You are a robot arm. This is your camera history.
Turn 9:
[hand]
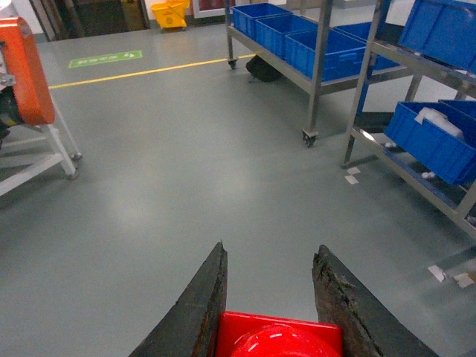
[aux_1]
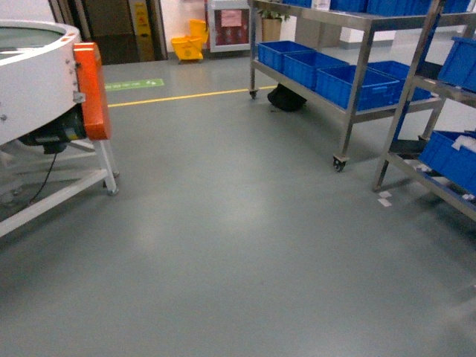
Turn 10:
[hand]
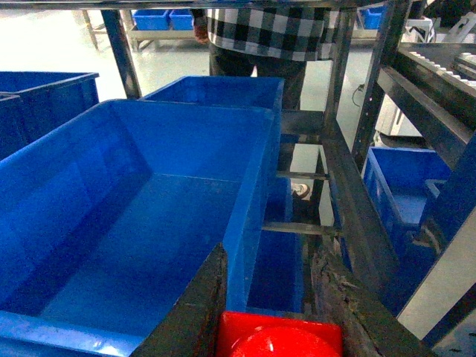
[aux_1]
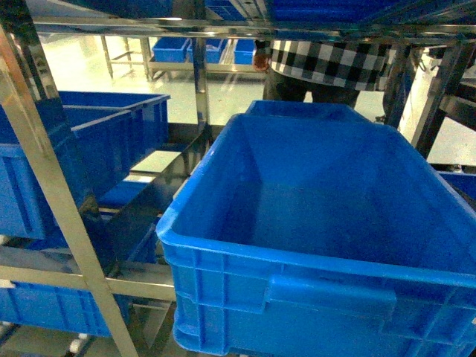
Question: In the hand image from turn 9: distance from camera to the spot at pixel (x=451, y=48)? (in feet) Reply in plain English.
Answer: Its depth is about 3.3 feet.

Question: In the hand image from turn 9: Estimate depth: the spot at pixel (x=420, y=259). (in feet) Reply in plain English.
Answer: It's roughly 4.1 feet from the lens.

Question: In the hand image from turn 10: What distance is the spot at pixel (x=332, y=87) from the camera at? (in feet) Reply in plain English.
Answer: 3.0 feet from the camera.

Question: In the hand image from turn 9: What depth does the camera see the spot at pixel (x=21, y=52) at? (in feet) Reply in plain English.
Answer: About 4.0 feet.

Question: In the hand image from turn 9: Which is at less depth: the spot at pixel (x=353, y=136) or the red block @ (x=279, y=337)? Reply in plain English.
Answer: Pretty sure it's the red block @ (x=279, y=337).

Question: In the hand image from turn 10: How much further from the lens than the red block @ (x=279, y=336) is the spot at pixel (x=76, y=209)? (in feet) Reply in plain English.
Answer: Around 1.5 feet, I think.

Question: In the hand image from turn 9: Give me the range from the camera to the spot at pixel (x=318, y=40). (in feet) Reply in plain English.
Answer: 4.8 feet or so.

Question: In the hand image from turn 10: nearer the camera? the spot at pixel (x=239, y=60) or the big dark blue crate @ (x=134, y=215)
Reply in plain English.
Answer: That would be the big dark blue crate @ (x=134, y=215).

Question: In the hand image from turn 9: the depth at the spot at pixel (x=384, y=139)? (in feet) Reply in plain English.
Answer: That's 5.5 feet.

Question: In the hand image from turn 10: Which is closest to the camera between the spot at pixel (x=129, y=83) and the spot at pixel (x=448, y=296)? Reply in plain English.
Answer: The spot at pixel (x=448, y=296), it seems.

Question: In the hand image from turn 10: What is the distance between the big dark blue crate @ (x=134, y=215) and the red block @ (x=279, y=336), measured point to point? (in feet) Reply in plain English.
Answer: Just about 1.7 feet.

